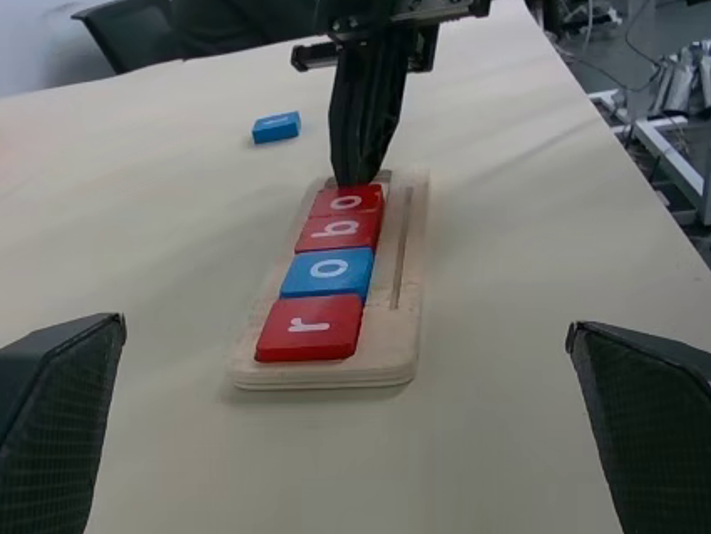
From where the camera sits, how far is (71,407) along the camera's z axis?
7.5cm

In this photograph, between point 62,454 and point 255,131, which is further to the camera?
point 255,131

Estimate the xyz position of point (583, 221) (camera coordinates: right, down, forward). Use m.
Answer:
(0.092, -0.018, 0.277)

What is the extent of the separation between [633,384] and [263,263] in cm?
21.5

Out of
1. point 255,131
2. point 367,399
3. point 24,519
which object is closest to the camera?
point 24,519

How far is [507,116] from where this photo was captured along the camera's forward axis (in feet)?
1.32

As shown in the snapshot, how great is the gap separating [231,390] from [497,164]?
0.630 feet

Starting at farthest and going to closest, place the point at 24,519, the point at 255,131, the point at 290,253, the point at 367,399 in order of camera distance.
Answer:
the point at 255,131 > the point at 290,253 > the point at 367,399 > the point at 24,519

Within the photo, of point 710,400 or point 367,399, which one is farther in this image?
point 367,399

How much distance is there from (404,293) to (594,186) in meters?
0.12

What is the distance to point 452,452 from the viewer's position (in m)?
0.17

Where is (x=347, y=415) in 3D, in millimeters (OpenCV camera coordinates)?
(-3, 44, 193)

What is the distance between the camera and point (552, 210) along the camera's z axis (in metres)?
0.29

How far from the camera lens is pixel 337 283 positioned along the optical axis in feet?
0.79

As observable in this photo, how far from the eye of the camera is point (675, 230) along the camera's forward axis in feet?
0.86

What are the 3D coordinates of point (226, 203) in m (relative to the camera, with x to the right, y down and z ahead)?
(-0.071, -0.035, 0.361)

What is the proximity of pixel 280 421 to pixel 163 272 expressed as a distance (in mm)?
131

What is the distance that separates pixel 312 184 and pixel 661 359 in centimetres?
28.0

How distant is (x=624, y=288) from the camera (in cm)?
23.0

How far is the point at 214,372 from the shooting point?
225 mm

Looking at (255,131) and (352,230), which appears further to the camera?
(255,131)

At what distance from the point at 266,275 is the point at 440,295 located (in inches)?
3.03

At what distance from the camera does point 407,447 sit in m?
0.18
